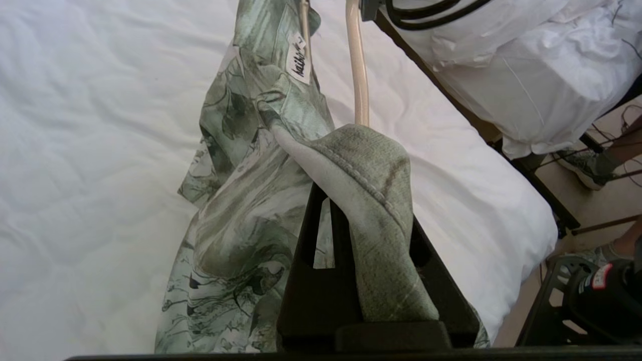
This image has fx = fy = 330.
Input: Is the spot at x=418, y=43 at a shallower depth than the spot at x=541, y=159? Answer yes or no.
Output: Yes.
Input: What depth would a depth sensor at the camera report for the spot at x=431, y=118 (inches)? Answer in a sentence.
Output: The z-distance from the camera to the spot at x=431, y=118 is 21.0 inches.
Input: distance from the spot at x=498, y=114 to the spot at x=575, y=340 (inches)? Answer in a sentence.
Output: The vector from the spot at x=498, y=114 to the spot at x=575, y=340 has a length of 30.4 inches.
Input: How do the spot at x=498, y=114 and the spot at x=99, y=199 compare, which is closer to the camera? Answer in a sentence.
Output: Out of the spot at x=498, y=114 and the spot at x=99, y=199, closest to the camera is the spot at x=99, y=199.
Input: If you measured straight from the spot at x=43, y=306 to the spot at x=99, y=199 with a ruler, what would you get (inches)? Answer in a sentence.
Output: A straight line from the spot at x=43, y=306 to the spot at x=99, y=199 would be 4.1 inches long.
Input: The spot at x=575, y=340: more than 30 inches from the lens or not? Answer yes or no.
Output: No.
